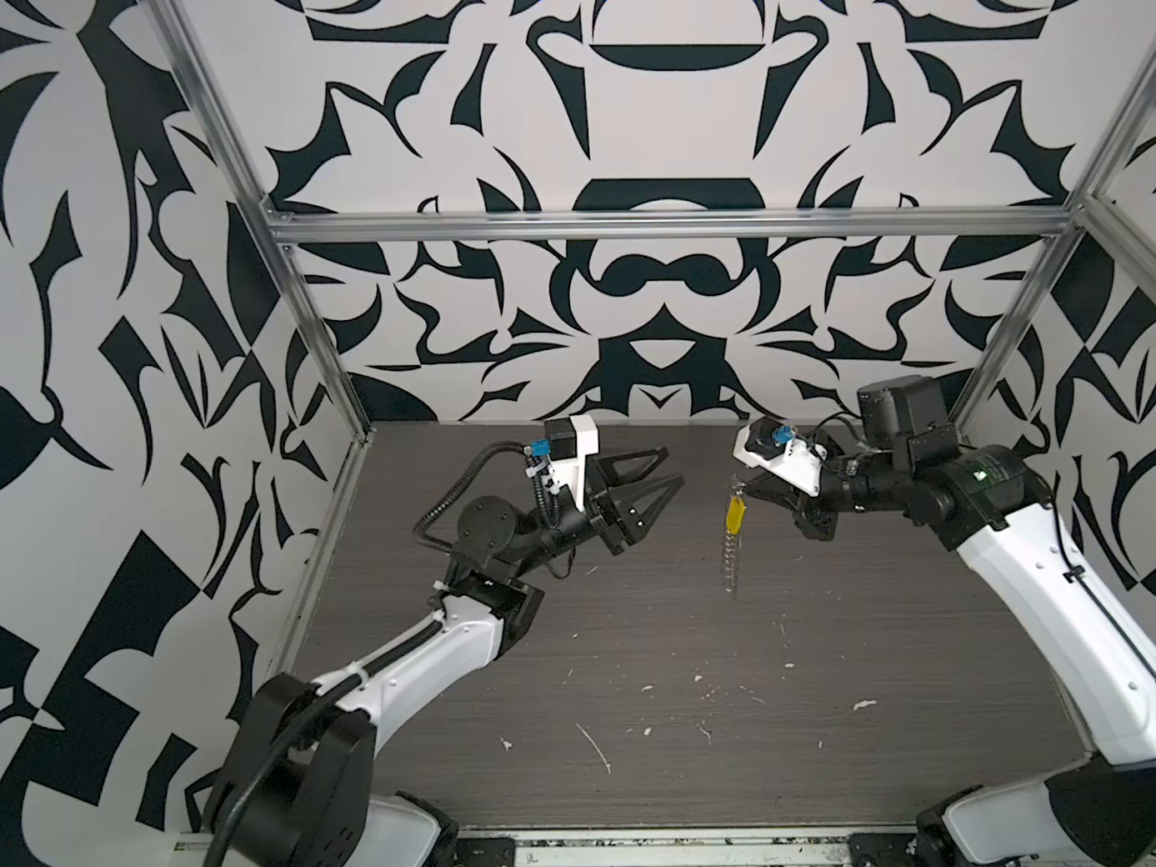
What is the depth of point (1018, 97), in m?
0.833
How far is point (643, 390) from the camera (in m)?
1.230
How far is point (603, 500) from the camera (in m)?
0.630
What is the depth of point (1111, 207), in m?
0.886
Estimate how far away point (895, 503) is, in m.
0.579
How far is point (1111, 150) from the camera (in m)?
0.856
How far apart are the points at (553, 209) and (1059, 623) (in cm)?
83.3
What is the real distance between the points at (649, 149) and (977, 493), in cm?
66.5
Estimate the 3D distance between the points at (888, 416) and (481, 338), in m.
0.779
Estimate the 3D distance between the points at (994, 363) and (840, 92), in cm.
57.1
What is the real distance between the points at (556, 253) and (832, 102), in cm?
44.4
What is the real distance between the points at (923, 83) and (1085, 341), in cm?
44.2
